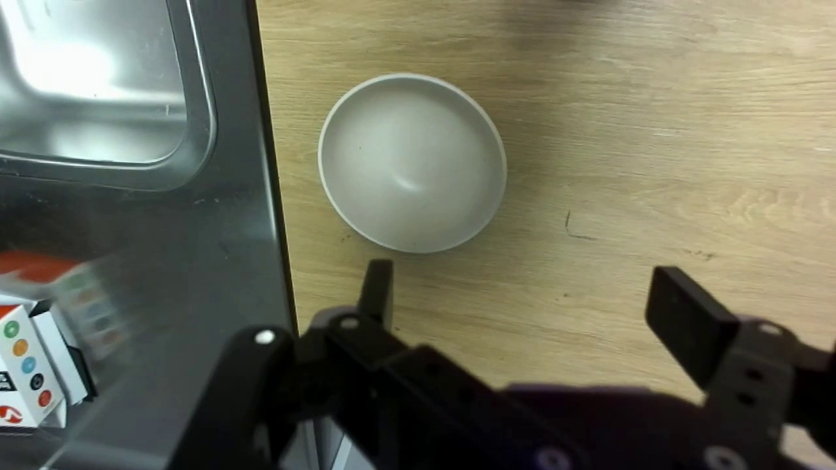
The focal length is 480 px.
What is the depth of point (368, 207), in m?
0.417
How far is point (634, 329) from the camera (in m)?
0.486
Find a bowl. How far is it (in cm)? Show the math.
Location: (413, 162)
Opposite edges: (412, 74), (412, 252)
Apparent span = 252 - 74 = 178 px
True span ~ 14.2 cm
Distance from the camera = focal length * true span / apparent span = 480 * 14.2 / 178 = 38.3 cm
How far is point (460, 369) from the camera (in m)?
0.092
